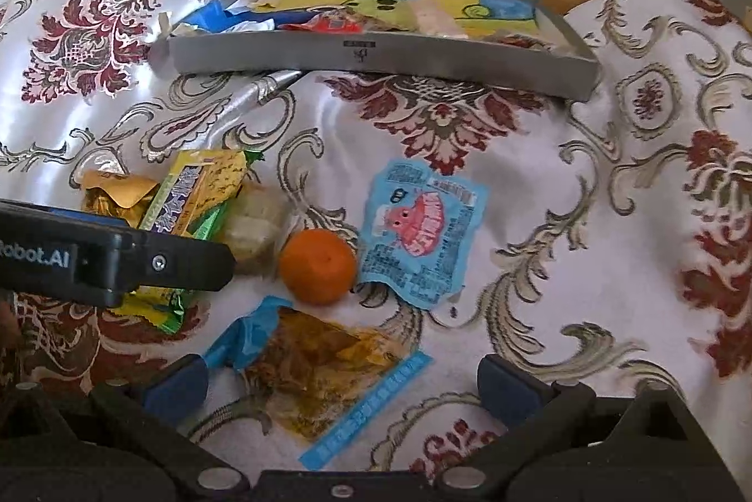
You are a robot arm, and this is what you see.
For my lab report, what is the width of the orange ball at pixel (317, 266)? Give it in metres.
Approximately 0.038 m.
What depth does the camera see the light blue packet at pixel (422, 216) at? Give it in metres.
0.224 m.
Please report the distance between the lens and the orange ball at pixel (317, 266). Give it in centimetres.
Close to 19.4 cm.
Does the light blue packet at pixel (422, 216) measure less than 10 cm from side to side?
Yes.
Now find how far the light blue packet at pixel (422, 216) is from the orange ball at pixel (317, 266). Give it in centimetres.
Close to 6.8 cm.
